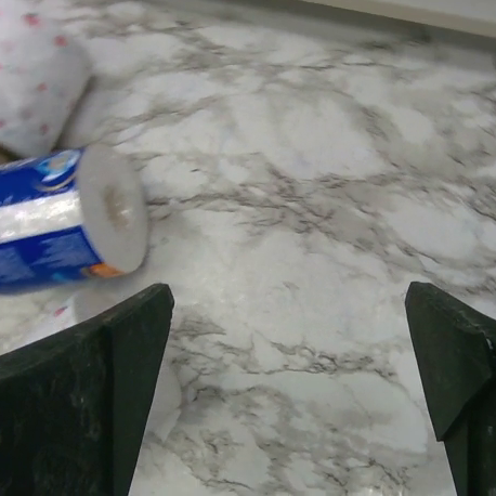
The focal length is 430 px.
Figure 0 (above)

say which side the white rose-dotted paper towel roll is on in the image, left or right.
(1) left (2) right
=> 1
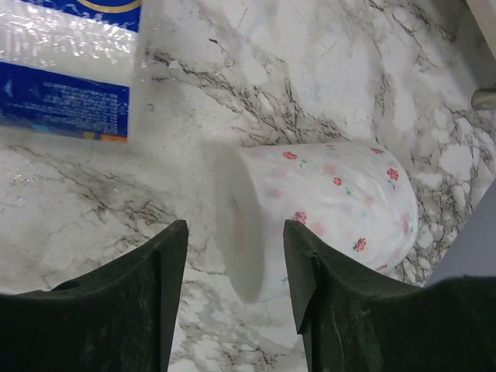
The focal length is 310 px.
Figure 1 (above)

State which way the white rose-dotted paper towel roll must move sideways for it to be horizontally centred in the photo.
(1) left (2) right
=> 1
